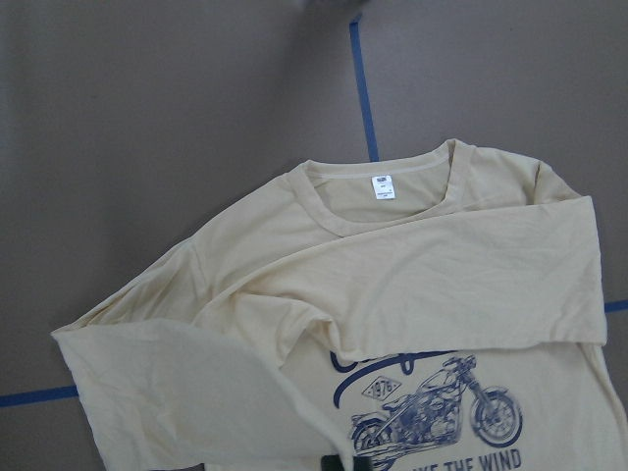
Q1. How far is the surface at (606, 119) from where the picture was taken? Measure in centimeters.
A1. 51.2 cm

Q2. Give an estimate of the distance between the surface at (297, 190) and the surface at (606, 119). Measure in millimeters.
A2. 360 mm

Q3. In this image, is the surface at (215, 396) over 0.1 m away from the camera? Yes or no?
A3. Yes

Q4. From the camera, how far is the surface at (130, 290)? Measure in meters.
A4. 0.430 m

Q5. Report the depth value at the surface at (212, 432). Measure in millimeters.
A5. 307 mm

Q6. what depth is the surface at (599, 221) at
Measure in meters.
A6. 0.490 m

